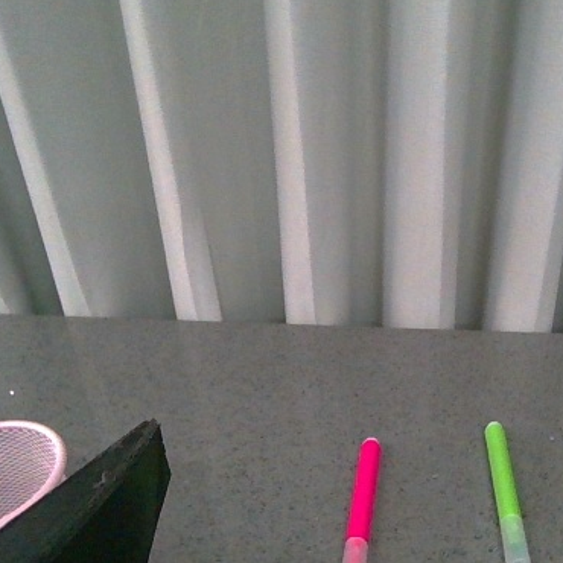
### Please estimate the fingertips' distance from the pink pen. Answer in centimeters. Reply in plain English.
About 33.6 cm from the pink pen.

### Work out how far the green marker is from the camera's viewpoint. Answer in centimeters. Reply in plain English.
The green marker sits about 42.7 cm away.

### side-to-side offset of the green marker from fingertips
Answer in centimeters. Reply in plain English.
9.8 cm to the right, roughly.

